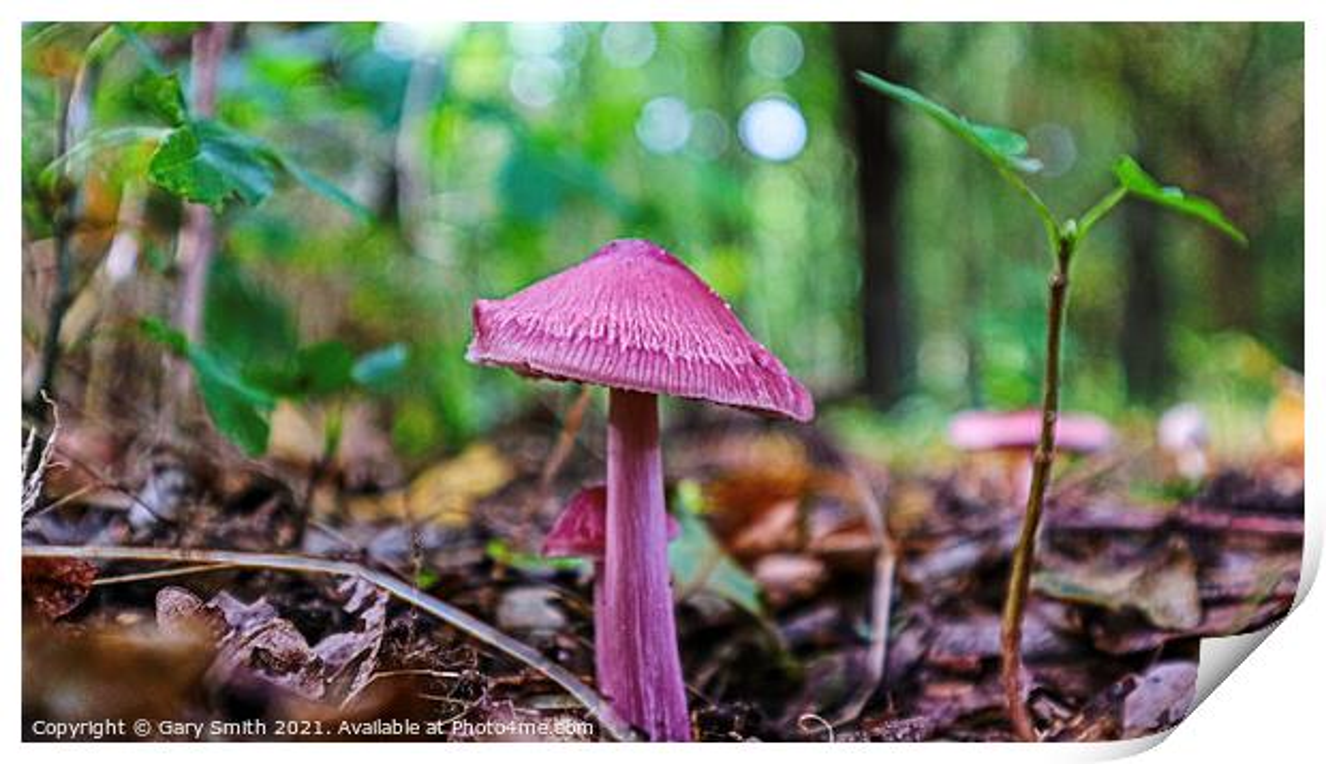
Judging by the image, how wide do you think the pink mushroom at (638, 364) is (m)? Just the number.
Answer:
0.050
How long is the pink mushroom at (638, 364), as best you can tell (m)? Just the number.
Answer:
0.072
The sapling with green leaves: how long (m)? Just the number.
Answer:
0.084
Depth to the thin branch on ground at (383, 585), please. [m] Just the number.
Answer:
0.283
